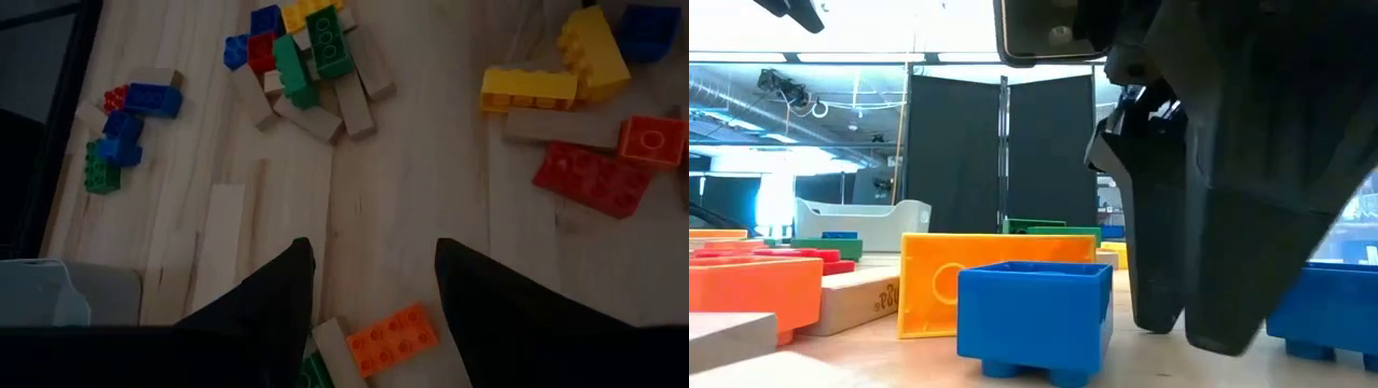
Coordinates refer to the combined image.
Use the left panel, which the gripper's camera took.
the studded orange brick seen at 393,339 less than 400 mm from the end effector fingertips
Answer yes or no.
yes
